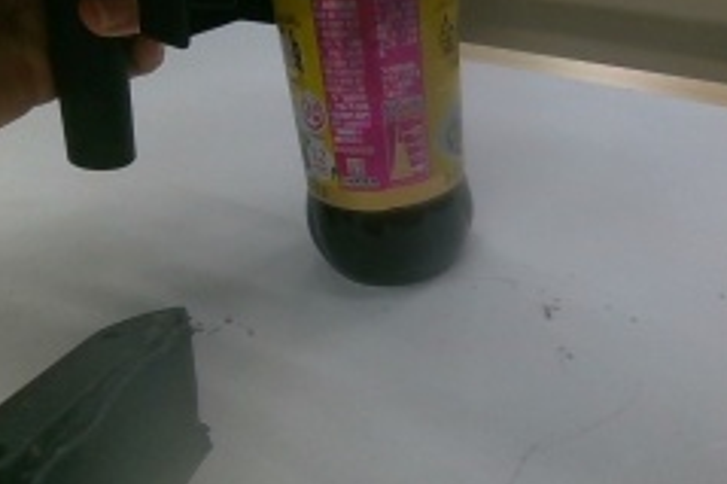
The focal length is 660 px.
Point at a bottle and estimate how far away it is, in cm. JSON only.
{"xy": [366, 28], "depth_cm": 19.6}
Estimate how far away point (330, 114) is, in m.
0.212
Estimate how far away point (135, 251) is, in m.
0.290
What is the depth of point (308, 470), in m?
0.187
